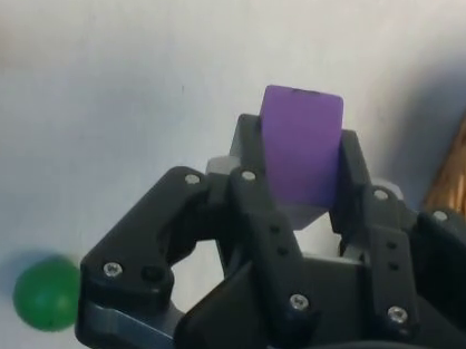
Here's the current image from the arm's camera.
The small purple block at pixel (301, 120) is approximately 2.4 centimetres in width.
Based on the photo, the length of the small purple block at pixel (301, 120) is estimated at 3.8 centimetres.
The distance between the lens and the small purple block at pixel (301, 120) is 21.5 centimetres.
